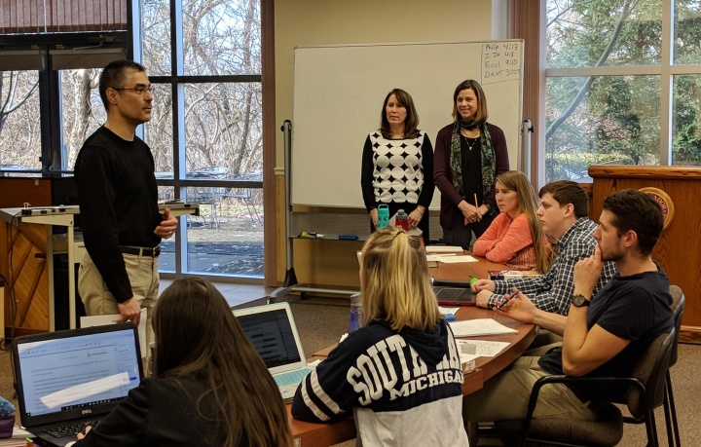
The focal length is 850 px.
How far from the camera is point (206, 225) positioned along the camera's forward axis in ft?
27.1

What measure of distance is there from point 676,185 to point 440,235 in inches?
84.9

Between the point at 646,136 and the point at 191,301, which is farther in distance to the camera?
the point at 646,136

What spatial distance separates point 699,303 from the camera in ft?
17.5

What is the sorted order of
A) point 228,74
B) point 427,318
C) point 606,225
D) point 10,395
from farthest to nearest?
point 228,74
point 10,395
point 606,225
point 427,318

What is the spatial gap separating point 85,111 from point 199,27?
4.70ft

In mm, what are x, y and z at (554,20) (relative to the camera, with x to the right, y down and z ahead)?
(1697, -1685, 7098)

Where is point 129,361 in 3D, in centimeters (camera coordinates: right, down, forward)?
(-61, 39, 238)

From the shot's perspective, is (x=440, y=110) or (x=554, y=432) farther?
(x=440, y=110)

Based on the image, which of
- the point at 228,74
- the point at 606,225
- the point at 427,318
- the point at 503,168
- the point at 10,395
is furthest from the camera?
the point at 228,74

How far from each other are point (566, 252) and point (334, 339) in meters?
2.61

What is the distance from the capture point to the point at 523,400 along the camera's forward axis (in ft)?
9.48

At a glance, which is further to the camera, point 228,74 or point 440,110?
point 228,74

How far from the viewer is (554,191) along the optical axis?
3.50 metres

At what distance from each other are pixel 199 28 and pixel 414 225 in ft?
12.2

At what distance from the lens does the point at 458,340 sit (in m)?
2.88

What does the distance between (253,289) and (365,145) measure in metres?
2.62

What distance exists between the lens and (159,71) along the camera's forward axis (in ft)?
27.0

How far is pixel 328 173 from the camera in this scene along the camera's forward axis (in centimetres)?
700

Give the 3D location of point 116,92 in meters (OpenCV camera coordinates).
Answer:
(-0.86, -0.48, 3.13)

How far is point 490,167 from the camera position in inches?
213

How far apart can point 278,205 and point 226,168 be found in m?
0.85

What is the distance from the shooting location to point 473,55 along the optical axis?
21.1 feet
